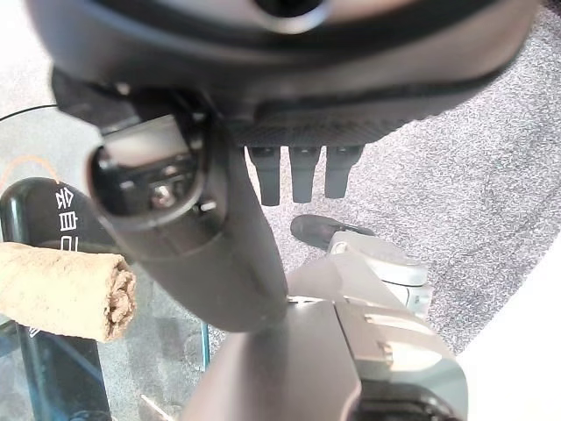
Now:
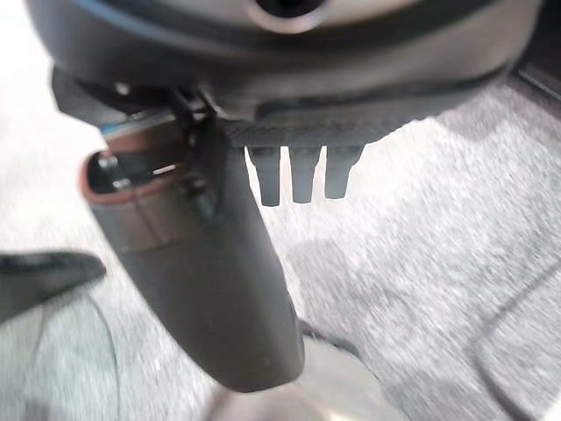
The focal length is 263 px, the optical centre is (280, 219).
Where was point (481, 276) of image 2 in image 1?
[491, 171]
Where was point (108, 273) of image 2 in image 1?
hidden
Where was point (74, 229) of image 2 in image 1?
hidden
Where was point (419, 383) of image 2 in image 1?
[442, 254]
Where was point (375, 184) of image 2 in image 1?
hidden
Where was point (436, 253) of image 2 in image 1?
[456, 157]
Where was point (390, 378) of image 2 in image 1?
[420, 254]
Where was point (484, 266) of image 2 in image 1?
[494, 162]
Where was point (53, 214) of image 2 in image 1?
hidden
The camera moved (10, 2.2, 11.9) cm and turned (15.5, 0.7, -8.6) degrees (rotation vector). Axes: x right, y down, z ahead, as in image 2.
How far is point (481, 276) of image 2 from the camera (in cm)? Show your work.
Same point in image 1: (491, 171)
Lens distortion: small
Without the rotation = (491, 171) rotated by (-15.5, -0.7, 8.6) degrees = (486, 274)
Parallax in x = 486 − 481 = 5 px, too small to triangulate
Estimated depth ≈ 44.1 cm
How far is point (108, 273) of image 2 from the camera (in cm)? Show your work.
Same point in image 1: hidden, so can't triangulate
Estimated depth ≈ 55.1 cm
